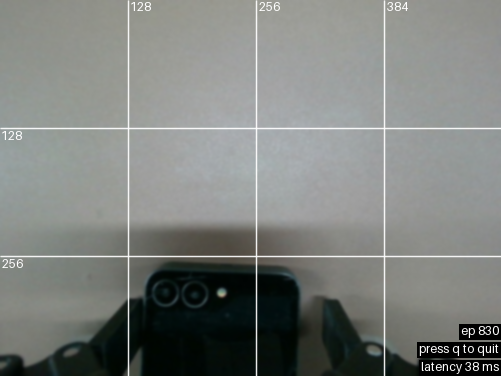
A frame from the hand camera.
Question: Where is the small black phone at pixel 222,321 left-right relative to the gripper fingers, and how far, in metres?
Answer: Left 0.003 m

